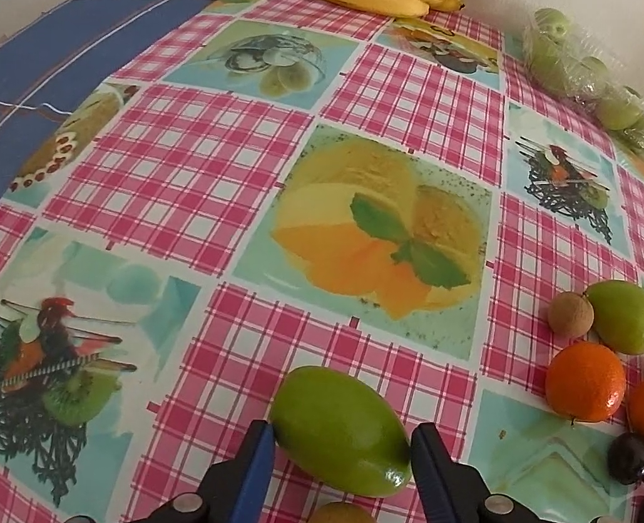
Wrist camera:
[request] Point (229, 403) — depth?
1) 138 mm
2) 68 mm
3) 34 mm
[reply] 1
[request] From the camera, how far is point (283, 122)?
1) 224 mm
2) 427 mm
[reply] 1
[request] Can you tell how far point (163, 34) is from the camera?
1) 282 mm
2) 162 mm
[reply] 1
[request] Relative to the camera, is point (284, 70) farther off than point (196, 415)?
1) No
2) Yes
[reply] 2
